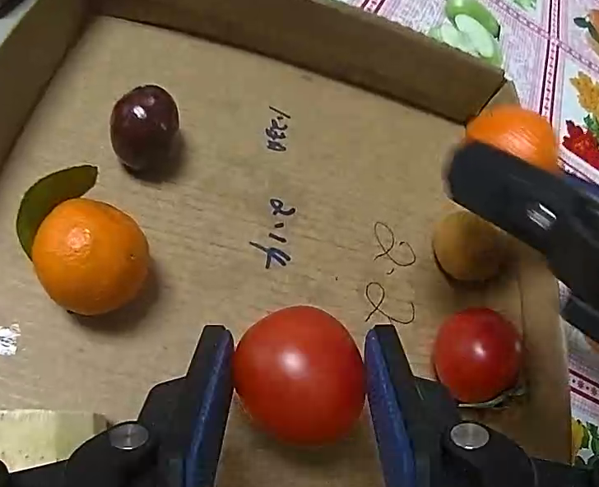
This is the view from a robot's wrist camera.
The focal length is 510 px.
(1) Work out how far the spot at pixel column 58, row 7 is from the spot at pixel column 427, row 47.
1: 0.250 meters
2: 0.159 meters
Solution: 2
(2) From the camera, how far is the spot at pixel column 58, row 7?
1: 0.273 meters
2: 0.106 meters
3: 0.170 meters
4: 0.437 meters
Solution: 3
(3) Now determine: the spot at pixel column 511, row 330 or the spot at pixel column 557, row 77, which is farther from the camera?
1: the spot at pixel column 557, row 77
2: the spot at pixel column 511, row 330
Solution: 1
